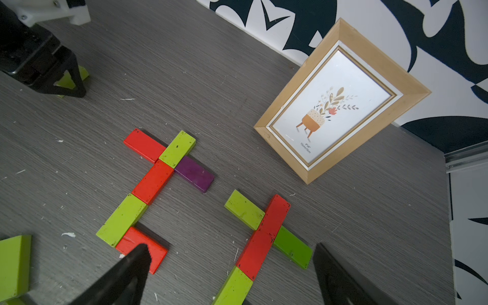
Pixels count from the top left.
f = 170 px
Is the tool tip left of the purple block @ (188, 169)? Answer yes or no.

no

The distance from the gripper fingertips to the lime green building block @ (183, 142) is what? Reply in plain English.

approx 0.218 m

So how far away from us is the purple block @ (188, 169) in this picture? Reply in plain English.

The purple block @ (188, 169) sits about 0.270 m away.

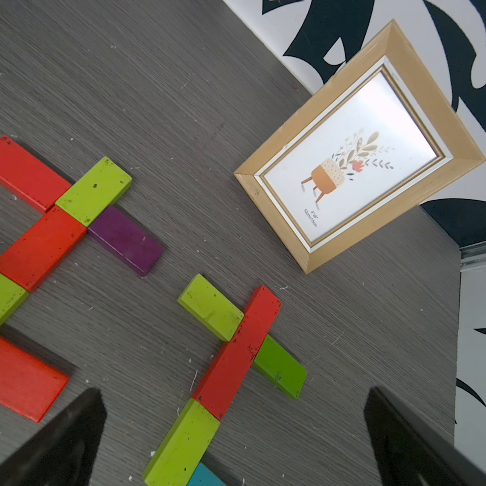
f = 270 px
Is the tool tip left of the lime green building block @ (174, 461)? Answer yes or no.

no

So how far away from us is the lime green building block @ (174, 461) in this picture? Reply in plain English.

The lime green building block @ (174, 461) sits about 0.205 m away.

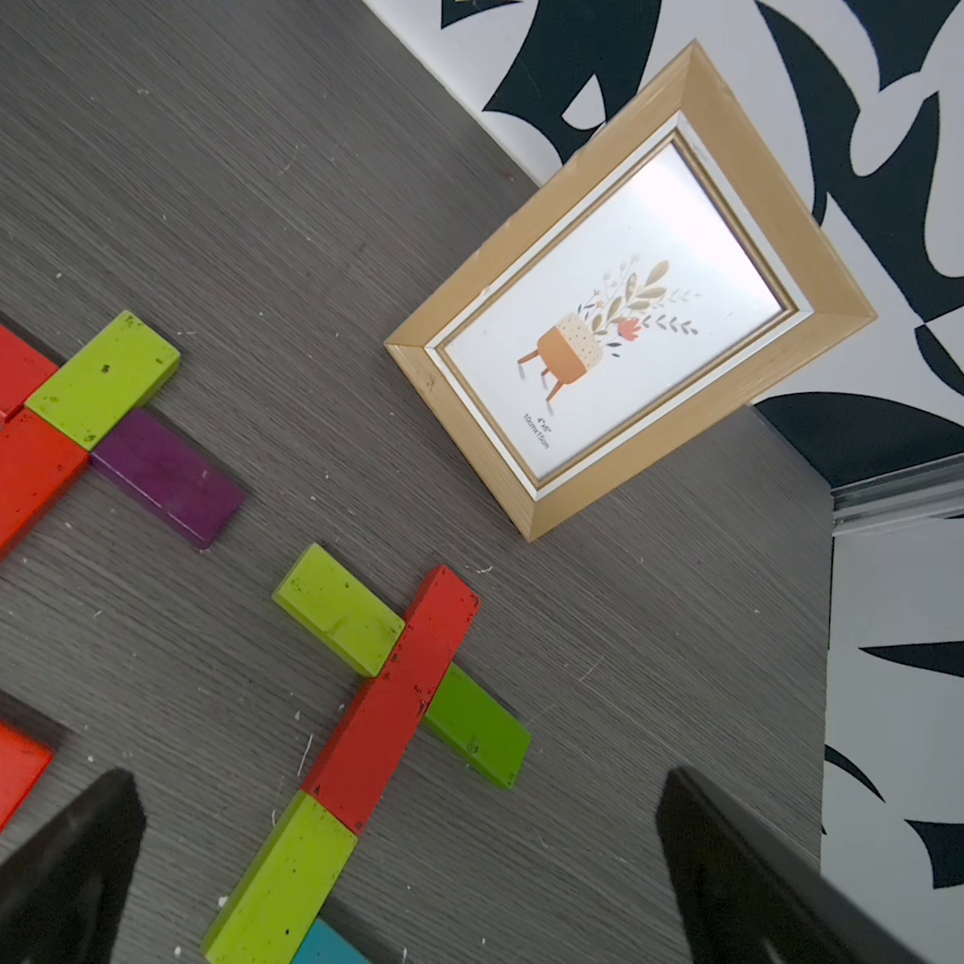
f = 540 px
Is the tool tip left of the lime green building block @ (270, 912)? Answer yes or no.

no

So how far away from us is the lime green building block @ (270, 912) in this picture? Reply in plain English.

The lime green building block @ (270, 912) sits about 0.206 m away.

